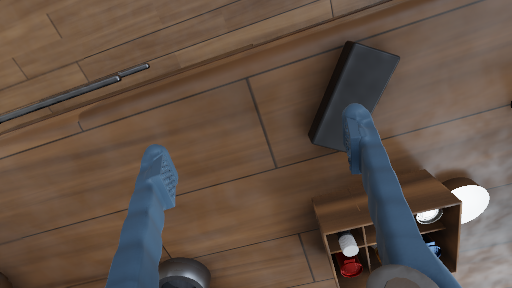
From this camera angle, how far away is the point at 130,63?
1.120 metres

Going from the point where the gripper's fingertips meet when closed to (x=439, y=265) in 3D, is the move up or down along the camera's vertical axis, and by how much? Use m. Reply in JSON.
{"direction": "down", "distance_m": 0.034}

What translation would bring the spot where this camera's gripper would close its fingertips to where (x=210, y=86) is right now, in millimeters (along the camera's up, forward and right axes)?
(63, 92, -49)

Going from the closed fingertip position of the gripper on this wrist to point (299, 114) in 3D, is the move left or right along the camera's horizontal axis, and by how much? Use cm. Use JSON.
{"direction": "right", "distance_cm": 5.1}

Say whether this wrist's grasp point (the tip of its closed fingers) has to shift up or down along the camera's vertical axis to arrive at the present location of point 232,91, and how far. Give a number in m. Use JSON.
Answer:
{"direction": "up", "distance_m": 0.058}

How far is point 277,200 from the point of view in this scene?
340mm

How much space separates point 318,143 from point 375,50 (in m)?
0.105

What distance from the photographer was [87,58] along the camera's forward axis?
43.68 inches

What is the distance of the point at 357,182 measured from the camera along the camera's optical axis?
0.327 metres

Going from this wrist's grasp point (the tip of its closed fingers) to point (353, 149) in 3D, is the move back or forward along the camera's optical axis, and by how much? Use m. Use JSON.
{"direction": "back", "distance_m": 0.041}

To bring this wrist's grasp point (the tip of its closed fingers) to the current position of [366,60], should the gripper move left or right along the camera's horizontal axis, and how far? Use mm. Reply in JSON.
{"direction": "right", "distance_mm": 105}

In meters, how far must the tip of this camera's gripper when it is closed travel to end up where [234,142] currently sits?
0.125

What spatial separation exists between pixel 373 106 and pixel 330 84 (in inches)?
1.94

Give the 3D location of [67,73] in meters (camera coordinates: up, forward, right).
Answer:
(0.325, 1.138, -0.870)

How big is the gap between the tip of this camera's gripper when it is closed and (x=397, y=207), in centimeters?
10.5

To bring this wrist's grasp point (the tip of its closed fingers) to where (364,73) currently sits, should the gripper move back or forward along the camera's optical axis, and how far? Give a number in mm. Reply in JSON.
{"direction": "forward", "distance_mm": 62}

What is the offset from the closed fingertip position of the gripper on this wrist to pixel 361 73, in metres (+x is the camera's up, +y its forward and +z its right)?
(0.068, 0.062, 0.103)

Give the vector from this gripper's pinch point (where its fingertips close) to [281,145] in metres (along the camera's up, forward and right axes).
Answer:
(-0.002, 0.125, 0.032)

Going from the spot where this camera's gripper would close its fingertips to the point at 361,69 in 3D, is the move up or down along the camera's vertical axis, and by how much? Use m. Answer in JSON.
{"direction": "up", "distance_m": 0.072}

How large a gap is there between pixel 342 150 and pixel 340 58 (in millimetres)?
98
